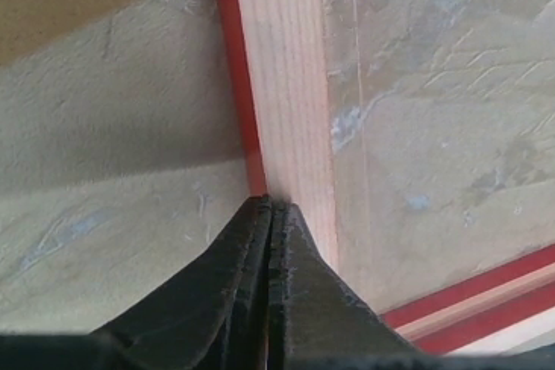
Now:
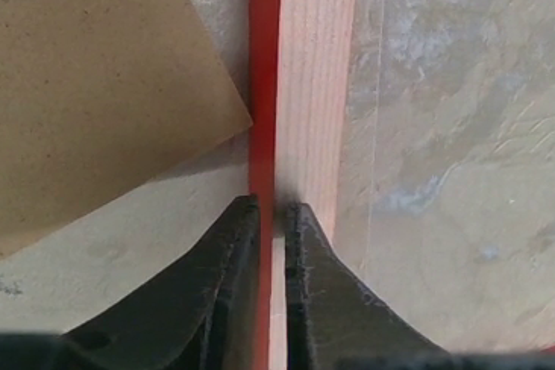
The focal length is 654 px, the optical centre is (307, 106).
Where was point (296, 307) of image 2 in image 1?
on the gripper
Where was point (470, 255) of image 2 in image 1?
[396, 203]
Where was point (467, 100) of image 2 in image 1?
[396, 20]
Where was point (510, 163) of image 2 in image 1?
[443, 100]
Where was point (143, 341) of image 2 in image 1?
on the gripper
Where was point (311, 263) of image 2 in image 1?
on the gripper
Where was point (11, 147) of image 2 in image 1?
out of view
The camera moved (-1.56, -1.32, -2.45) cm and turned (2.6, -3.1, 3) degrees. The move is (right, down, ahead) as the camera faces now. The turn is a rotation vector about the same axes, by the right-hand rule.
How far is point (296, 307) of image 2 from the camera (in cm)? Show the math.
Same point in image 1: it moves with the camera, so can't triangulate
Depth by eye: about 8.6 cm
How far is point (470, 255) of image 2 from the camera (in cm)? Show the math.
Same point in image 1: (396, 203)
Lens distortion: small
With the camera's turn undone = (396, 203) rotated by (-2.6, 3.1, -3) degrees = (439, 229)
Shift in x = 439 - 470 = -31 px
Pixels from centre = 439 - 307 = 132 px
Depth = (focal length * move right - pixels from centre * move ahead) / shift = (654 * (-1.56) - 132 * (-2.45)) / (-31) = (-1020.24 - (-323.4)) / (-31) = -696.84 / (-31) = 22.5 cm
